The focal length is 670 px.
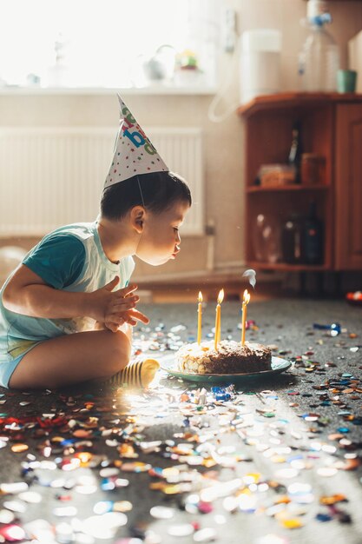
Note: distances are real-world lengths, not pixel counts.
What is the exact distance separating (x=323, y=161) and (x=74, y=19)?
1295 mm

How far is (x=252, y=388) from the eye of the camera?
4.01 ft

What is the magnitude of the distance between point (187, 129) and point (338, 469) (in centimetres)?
233

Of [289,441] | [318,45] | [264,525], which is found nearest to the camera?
[264,525]

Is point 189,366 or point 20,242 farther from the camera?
point 20,242

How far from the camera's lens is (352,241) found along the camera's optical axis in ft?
8.89

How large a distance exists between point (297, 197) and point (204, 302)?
0.74 metres

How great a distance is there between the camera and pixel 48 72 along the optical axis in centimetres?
300

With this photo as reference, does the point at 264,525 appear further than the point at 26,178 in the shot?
No

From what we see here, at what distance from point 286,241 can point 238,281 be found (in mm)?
343

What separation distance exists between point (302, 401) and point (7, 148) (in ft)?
7.13

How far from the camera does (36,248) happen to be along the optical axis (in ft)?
3.87

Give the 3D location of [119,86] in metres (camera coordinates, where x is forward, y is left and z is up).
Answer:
(3.04, 0.28, 0.85)

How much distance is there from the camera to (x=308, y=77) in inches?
111

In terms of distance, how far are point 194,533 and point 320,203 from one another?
7.90 ft

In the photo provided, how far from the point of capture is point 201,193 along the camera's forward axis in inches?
118

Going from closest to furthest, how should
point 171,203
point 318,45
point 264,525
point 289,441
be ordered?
point 264,525
point 289,441
point 171,203
point 318,45

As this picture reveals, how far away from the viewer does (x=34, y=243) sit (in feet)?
9.88

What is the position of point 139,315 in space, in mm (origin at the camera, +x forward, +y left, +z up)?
(1112, 69, -73)

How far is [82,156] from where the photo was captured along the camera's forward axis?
9.66 feet

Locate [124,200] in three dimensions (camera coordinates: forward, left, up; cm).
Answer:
(124, 10, 13)

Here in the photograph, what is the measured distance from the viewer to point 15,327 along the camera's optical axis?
1.23m

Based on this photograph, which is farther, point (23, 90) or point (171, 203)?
point (23, 90)
